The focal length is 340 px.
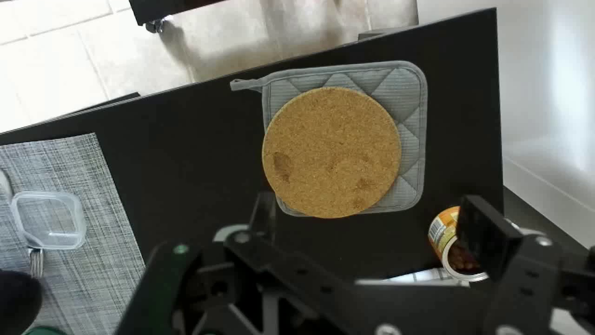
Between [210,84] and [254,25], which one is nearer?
[210,84]

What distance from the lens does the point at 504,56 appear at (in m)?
0.625

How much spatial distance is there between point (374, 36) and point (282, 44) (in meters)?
0.786

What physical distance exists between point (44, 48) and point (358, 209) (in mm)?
1243

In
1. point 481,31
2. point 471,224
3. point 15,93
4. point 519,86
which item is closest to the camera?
point 471,224

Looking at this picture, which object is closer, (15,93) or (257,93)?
(257,93)

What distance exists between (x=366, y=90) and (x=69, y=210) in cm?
46.0

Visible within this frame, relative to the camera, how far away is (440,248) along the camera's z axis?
0.460m

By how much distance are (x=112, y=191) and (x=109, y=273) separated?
0.500ft

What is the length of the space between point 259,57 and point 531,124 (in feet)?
2.715

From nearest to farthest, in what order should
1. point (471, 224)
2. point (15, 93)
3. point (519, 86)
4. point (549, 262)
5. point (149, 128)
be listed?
point (549, 262) → point (471, 224) → point (149, 128) → point (519, 86) → point (15, 93)

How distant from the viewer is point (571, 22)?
17.81 inches

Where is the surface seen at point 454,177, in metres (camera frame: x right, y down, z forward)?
(0.215, 0.012, 0.474)

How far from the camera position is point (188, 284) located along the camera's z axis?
9.4 cm

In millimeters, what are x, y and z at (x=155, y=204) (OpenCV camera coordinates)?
(-211, 52, 501)

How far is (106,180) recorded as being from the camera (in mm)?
488

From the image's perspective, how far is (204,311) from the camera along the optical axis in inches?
4.39

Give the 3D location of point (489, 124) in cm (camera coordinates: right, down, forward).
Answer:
(24.8, -5.8, 44.6)

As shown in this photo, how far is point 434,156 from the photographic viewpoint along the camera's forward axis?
1.516 feet

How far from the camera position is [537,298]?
0.264 ft

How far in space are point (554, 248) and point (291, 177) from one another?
1.190 feet

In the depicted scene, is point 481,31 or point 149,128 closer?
point 481,31

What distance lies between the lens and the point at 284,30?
1117 millimetres
